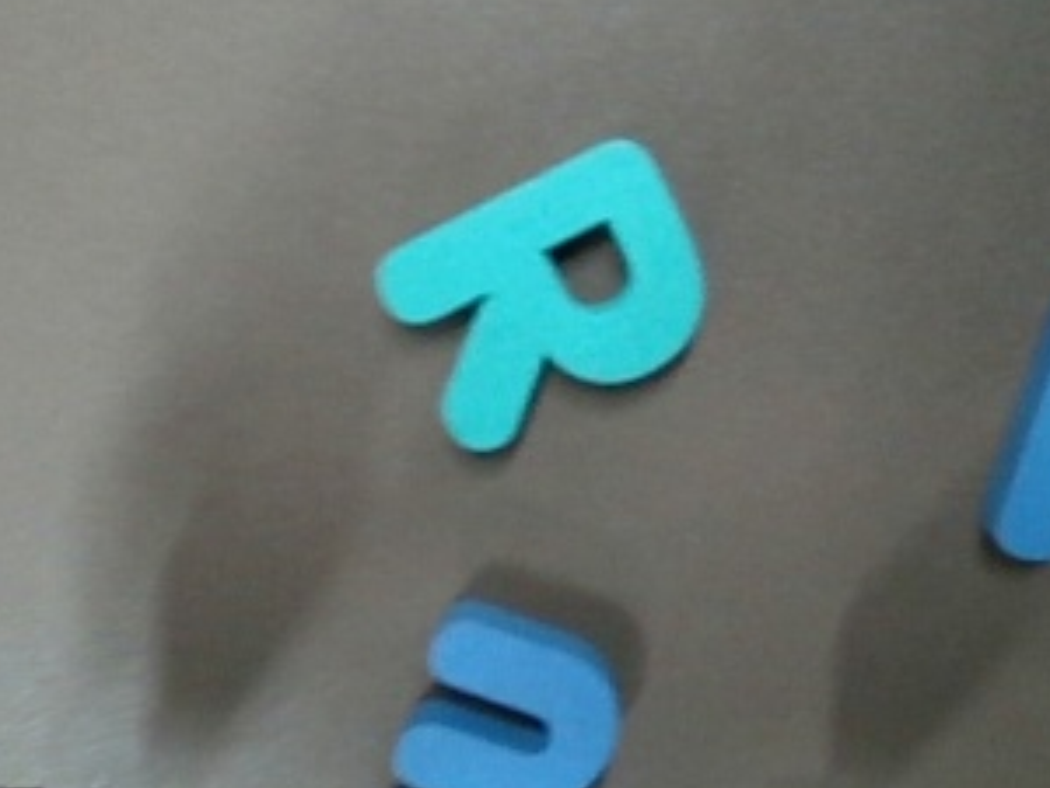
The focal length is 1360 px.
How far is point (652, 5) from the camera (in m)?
0.152
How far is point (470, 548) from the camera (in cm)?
16.3
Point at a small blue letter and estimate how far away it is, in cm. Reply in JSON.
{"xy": [488, 260], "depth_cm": 15.1}
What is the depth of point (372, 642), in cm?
16.6
